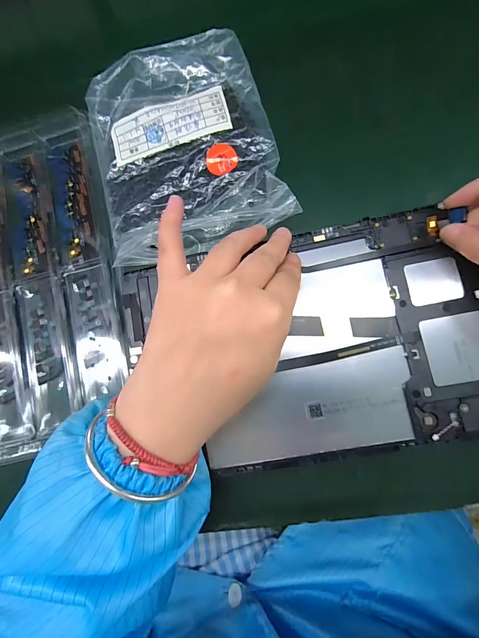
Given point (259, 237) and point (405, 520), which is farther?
point (405, 520)

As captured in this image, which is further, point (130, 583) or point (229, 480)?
point (229, 480)

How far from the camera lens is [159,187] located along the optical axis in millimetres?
262

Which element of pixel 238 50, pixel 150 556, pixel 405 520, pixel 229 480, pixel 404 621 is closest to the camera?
pixel 150 556

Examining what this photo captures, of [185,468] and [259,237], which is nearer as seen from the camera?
[185,468]

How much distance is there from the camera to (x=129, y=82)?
0.876ft

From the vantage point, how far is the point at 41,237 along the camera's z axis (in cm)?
27.6

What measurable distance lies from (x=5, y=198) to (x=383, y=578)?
510 millimetres

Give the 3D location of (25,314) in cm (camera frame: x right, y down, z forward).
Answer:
(-17.3, -0.4, 26.5)

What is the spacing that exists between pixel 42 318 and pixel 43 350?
26 mm

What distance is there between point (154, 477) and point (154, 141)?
245 mm

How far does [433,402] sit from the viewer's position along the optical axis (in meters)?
0.20

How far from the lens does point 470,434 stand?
194 millimetres

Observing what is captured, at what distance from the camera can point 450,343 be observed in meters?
0.20

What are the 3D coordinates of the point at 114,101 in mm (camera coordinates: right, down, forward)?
(-104, -181, 271)

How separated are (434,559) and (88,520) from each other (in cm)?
37.1

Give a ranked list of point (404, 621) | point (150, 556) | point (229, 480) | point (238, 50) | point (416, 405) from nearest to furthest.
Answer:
1. point (150, 556)
2. point (416, 405)
3. point (229, 480)
4. point (238, 50)
5. point (404, 621)

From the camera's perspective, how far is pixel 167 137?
0.26 m

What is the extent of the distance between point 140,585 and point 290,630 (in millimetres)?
183

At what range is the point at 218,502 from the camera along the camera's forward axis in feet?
0.76

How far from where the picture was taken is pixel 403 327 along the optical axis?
209mm

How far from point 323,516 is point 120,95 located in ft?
1.18

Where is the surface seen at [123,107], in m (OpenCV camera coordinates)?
(-0.097, -0.177, 0.273)
